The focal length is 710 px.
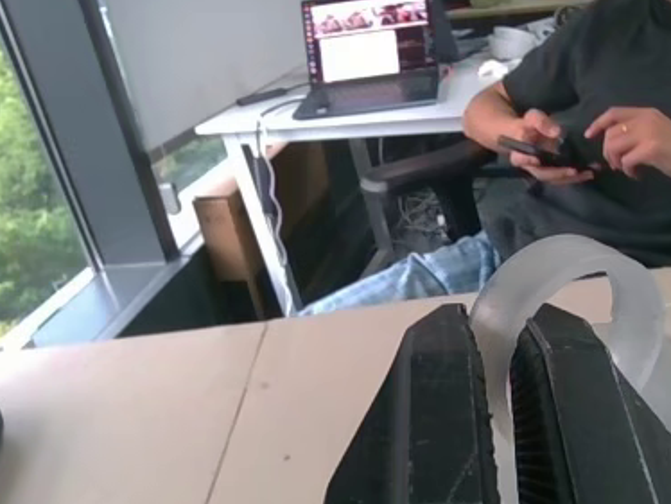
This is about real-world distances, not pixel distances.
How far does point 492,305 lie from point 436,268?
0.872 m

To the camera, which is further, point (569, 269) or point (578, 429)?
point (569, 269)

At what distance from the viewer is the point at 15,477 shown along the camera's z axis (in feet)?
1.600

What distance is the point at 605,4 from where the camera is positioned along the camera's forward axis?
98.6 cm

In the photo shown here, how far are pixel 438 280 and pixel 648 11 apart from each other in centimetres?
46.2

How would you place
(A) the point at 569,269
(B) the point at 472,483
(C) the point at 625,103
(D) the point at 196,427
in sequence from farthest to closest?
(C) the point at 625,103, (D) the point at 196,427, (A) the point at 569,269, (B) the point at 472,483

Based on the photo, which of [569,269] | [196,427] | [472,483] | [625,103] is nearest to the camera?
[472,483]

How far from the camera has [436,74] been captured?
143.9 centimetres

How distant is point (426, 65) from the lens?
147.6 centimetres

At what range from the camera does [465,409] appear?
7.0 cm

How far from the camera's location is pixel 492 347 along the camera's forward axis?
9.2 centimetres

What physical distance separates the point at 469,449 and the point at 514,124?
3.138 feet

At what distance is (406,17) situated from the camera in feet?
4.768

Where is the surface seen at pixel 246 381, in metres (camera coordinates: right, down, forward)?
(-0.066, 0.099, 0.546)

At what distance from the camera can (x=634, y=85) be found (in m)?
0.915

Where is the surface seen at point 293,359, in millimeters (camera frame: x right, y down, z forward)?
(-31, 85, 562)

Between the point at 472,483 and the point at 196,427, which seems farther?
the point at 196,427

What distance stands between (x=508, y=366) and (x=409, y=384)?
0.021 m

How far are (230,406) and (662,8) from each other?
0.767 m

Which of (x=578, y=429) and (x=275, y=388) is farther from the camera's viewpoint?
(x=275, y=388)

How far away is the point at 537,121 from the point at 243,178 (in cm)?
78.7

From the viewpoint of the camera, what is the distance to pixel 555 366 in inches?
2.91

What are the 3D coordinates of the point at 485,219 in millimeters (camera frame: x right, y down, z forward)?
(220, -47, 1009)
